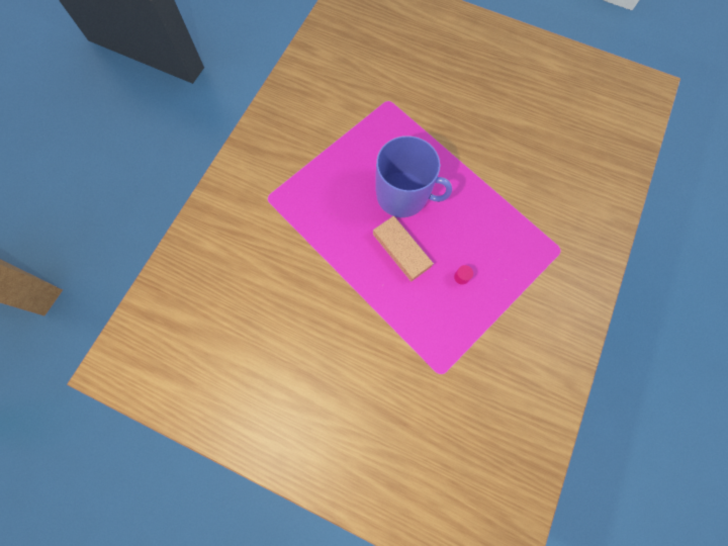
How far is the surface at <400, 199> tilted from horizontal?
approx. 89°

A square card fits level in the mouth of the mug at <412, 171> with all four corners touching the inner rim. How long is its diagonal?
approx. 3.5 inches

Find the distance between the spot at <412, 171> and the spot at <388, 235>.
approx. 5.1 inches

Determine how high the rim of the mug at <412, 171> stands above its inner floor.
approx. 3.7 inches

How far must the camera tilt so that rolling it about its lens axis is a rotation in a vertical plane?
approx. 72°

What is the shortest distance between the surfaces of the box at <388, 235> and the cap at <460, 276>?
approx. 1.5 inches

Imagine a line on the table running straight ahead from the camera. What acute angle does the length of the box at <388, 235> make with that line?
approx. 40°

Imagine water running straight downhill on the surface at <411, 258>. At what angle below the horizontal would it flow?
approx. 0°

